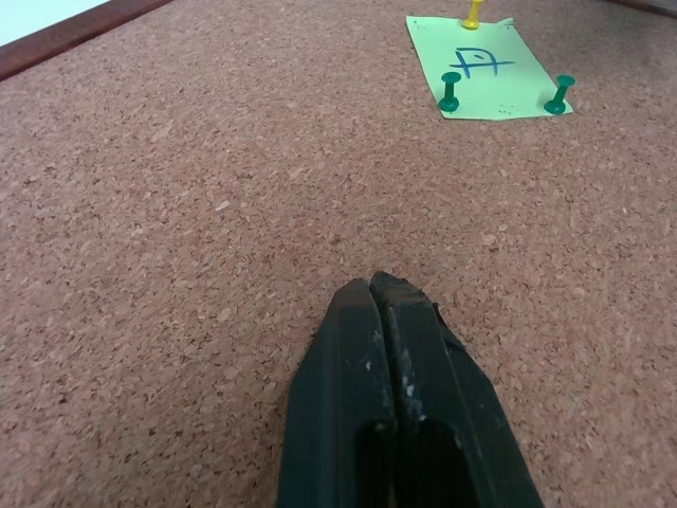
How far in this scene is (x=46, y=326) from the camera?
9.8 cm

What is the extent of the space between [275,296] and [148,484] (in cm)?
4.7

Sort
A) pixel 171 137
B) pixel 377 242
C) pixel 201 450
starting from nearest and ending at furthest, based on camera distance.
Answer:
pixel 201 450 → pixel 377 242 → pixel 171 137

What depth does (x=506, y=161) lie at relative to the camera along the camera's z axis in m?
0.140

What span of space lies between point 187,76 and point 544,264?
0.469ft

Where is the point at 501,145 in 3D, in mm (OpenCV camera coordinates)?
(57, -39, 145)

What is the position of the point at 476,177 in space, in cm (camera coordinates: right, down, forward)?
(4.4, -2.6, 13.4)

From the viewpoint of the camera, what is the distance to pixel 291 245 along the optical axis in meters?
0.115

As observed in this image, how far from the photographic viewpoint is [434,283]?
0.360ft

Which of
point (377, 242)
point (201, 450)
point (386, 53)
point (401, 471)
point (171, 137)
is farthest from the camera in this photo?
point (386, 53)

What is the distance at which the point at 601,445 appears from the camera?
0.287ft

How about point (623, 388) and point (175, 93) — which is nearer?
point (623, 388)

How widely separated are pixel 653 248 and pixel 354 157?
9.3 centimetres

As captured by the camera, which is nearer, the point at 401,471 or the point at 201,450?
the point at 401,471

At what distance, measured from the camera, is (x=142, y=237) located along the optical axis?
114mm

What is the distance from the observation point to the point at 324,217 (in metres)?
0.121

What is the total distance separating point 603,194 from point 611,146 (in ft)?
0.090

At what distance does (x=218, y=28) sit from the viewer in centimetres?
18.4

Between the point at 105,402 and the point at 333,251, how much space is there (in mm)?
64

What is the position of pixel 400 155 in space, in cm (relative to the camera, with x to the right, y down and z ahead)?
(2.0, -3.4, 13.9)

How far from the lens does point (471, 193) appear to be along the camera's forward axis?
0.130 meters
